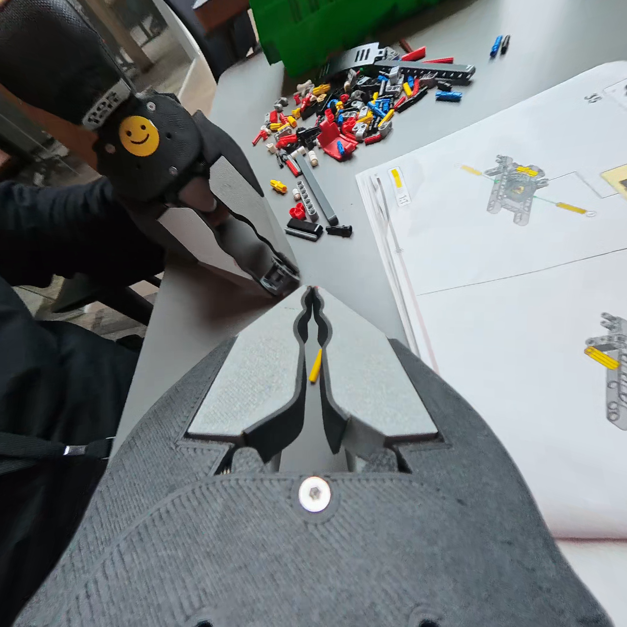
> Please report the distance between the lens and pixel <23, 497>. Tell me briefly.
Measured from the camera, pixel <23, 497> is 21.2 centimetres away.
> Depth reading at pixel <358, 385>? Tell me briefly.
In camera coordinates, pixel <358, 385> has a depth of 7.7 centimetres.
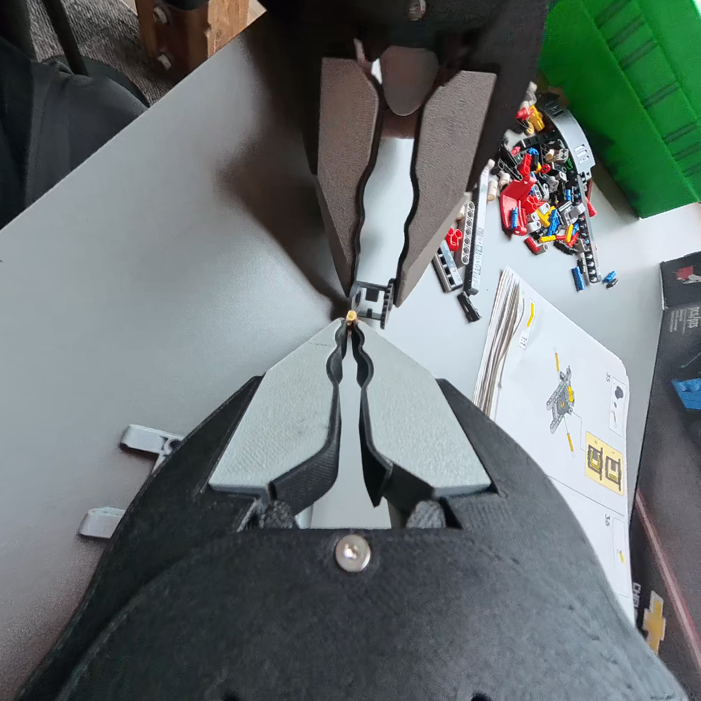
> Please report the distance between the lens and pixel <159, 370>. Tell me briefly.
Measured from the camera, pixel <159, 370> is 13.2 centimetres away.
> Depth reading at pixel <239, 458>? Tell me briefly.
In camera coordinates, pixel <239, 458> has a depth of 7.0 centimetres.
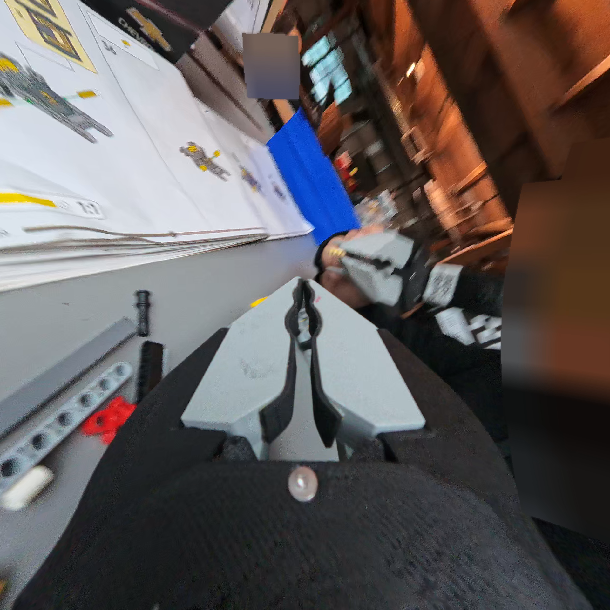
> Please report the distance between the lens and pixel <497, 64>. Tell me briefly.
Measured from the camera, pixel <497, 64> is 330.8 centimetres away.
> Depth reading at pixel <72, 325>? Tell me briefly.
In camera coordinates, pixel <72, 325> has a depth of 10.6 centimetres.
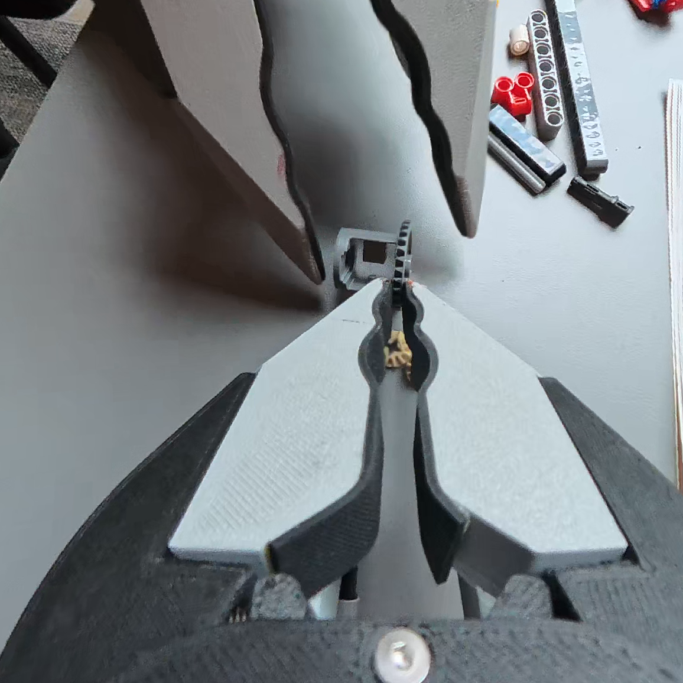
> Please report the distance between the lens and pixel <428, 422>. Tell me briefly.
Measured from the camera, pixel <428, 422> is 8.5 centimetres away.
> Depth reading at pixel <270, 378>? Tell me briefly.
In camera coordinates, pixel <270, 378> has a depth of 9.8 centimetres.
